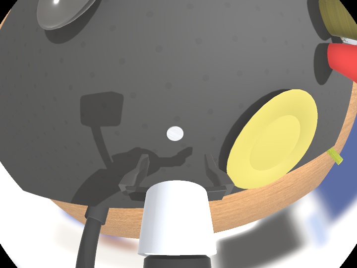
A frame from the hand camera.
Query: ok so the coin at [175, 133] and the surface at [190, 19], which one is further away from the camera in this shot
a. the surface at [190, 19] b. the coin at [175, 133]
Result: b
Query: Which object, the plate at [273, 140] or the surface at [86, 72], has more distance to the camera?
a. the plate at [273, 140] b. the surface at [86, 72]
Result: a
Query: Give the range difference of the surface at [299, 153] relative to the surface at [174, 122].
a. 2.5 inches b. 1.6 inches c. 3.9 inches
Result: b
Query: What distance is there between the plate at [273, 140] and the coin at [175, 133]?
a. 15.9 inches b. 6.9 inches c. 24.1 inches d. 10.5 inches
Result: b
Query: How far off is the surface at [255, 195] from whoever took this picture?
a. 72.5 inches b. 46.3 inches
Result: a
Query: Guess how far the surface at [266, 32] is from the lens.
a. 4.0 inches b. 2.4 inches c. 1.4 inches
Result: a
